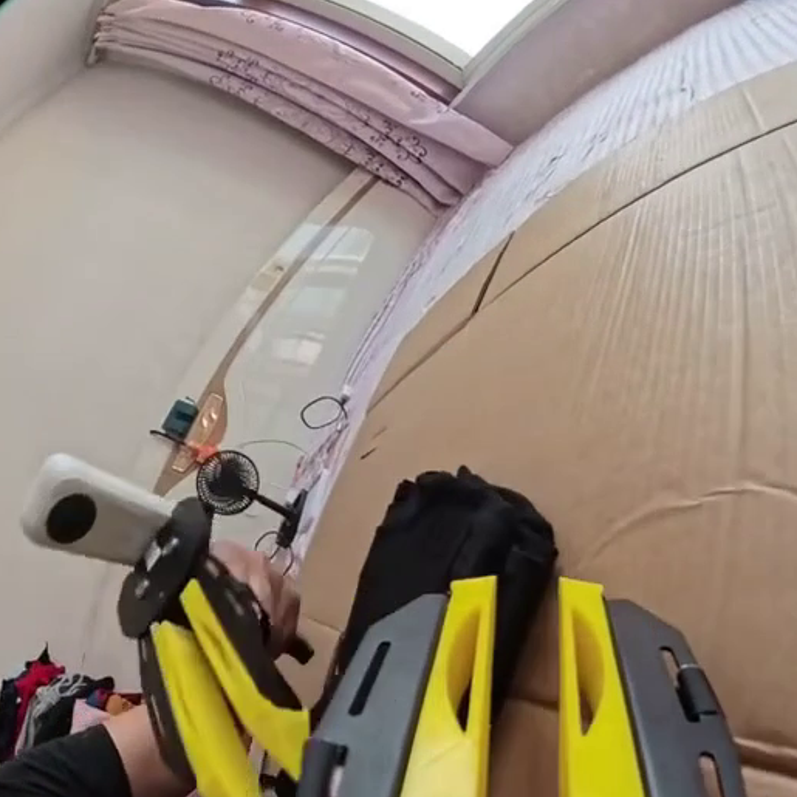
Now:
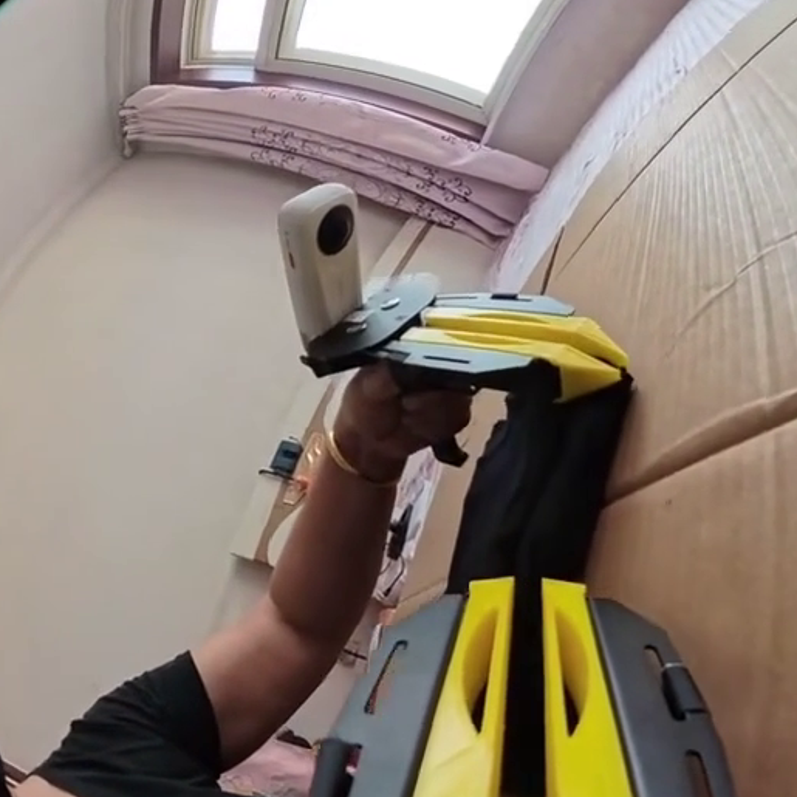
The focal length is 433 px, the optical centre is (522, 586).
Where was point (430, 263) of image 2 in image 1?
[368, 220]
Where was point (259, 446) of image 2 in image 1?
[152, 404]
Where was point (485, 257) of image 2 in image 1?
[425, 224]
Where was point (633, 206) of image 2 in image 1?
[598, 260]
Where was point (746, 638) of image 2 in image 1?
out of view
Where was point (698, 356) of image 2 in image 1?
[635, 586]
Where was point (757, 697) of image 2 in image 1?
out of view
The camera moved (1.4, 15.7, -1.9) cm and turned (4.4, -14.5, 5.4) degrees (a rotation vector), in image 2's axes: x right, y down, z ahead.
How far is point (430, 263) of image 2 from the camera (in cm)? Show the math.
In image 1: (368, 220)
Lens distortion: too large to triangulate
Estimated depth ≈ 250.2 cm
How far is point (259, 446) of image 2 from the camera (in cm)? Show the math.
In image 1: (152, 404)
Lens distortion: too large to triangulate
Estimated depth ≈ 204.0 cm
